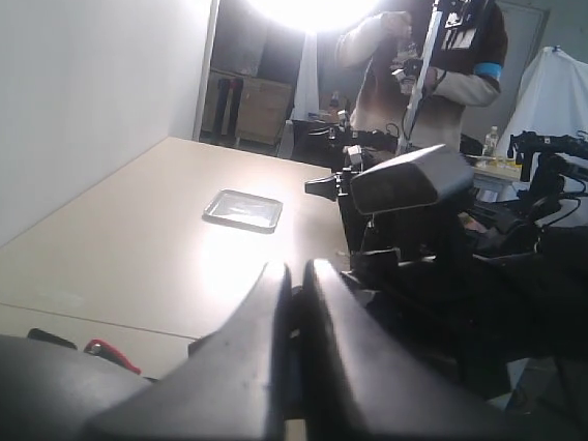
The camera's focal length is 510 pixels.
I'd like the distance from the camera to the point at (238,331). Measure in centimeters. 8.4 cm
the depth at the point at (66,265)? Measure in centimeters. 83.4 cm
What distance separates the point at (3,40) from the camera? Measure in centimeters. 69.5 cm
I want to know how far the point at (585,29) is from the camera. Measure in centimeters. 370.9 cm
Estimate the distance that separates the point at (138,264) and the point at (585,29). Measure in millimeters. 4010 mm
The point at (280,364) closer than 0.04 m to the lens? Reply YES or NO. NO
